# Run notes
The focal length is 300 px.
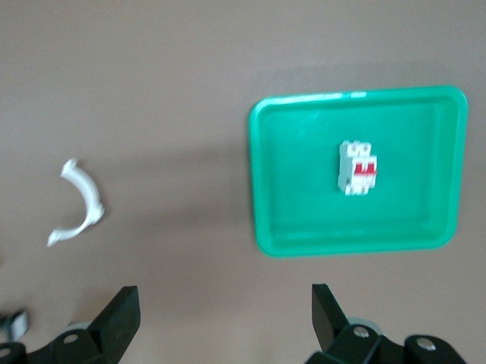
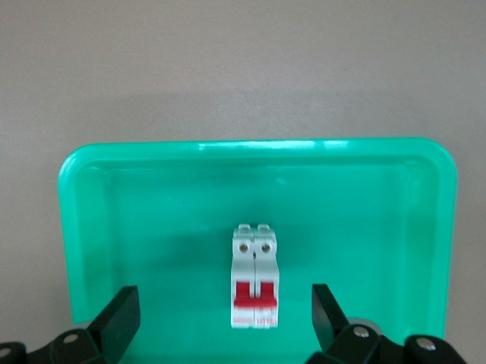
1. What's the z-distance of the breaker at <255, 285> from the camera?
21.5 centimeters
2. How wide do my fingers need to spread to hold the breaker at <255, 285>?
3.5 centimeters
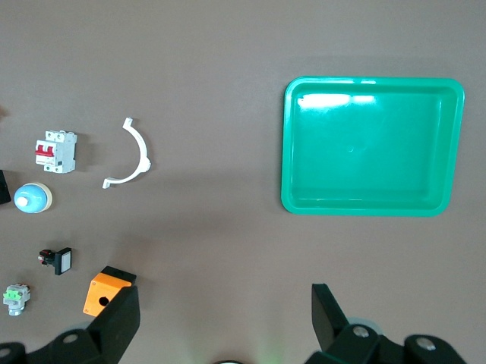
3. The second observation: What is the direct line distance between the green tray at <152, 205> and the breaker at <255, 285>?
12.4 centimeters
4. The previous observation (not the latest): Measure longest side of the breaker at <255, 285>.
7.9 centimeters
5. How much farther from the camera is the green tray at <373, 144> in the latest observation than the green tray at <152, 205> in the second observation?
30.9 centimeters
